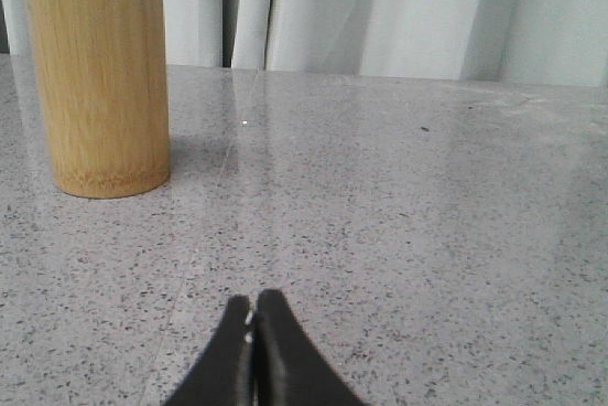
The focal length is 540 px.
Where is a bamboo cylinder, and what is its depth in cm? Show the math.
Position in the image: (99, 83)
Edges: (38, 86), (165, 79)
Apparent span = √((165 - 38)² + (86 - 79)²) = 127 px
Actual span ≈ 7.4 cm
Depth = focal length × actual span / apparent span = 540 × 7.4 / 127 = 31.5 cm
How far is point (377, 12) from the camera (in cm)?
66.5
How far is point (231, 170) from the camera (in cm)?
39.1
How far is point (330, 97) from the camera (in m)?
0.56
